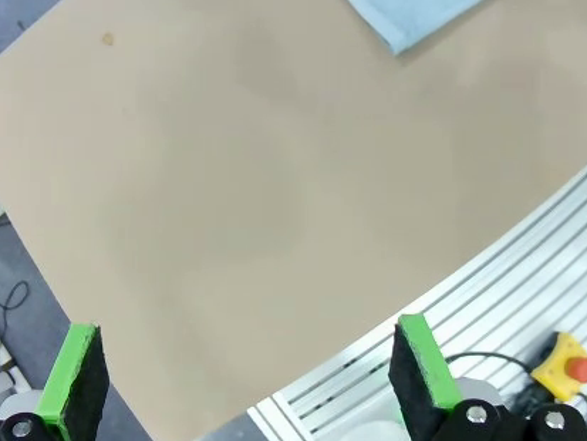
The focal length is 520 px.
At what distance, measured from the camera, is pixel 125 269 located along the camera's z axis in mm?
626

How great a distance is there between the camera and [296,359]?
0.612 metres

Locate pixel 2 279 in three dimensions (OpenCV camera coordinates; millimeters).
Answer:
(-1003, 217, 1585)

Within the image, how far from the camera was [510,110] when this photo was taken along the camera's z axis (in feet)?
1.926

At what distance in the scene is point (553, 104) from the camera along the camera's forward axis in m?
0.582

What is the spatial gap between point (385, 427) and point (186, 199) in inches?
17.21

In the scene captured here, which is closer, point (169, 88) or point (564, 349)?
point (169, 88)

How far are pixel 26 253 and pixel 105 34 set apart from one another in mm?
1210

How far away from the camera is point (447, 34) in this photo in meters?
0.591

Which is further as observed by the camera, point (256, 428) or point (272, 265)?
point (256, 428)

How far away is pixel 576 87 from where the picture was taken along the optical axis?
22.80 inches

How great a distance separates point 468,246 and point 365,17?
0.990ft

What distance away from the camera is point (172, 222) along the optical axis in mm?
621

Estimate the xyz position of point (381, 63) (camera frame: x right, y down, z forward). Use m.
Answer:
(0.109, -0.188, 0.598)

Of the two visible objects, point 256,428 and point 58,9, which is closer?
point 58,9

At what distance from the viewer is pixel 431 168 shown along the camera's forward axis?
0.597 meters

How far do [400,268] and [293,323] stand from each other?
0.142m

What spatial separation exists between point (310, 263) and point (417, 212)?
0.458 ft

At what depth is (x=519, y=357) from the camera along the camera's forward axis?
729mm

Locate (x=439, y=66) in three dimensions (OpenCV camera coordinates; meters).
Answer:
(0.181, -0.184, 0.593)

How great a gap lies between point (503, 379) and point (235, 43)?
0.622 m

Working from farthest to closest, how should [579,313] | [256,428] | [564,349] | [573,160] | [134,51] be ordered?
[256,428], [579,313], [564,349], [134,51], [573,160]

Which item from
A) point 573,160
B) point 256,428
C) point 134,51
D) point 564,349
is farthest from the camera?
point 256,428
